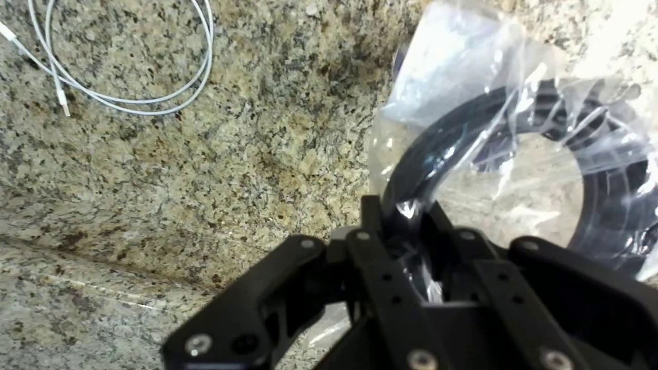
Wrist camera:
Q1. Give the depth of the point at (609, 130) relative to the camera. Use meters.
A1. about 0.217 m

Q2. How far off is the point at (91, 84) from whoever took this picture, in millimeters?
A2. about 371 mm

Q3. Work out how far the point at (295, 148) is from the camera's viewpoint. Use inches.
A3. about 15.7 in

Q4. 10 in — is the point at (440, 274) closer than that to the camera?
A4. yes

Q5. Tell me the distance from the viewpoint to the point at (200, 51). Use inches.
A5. about 13.9 in

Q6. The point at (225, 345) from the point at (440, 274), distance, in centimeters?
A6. about 9.1 cm

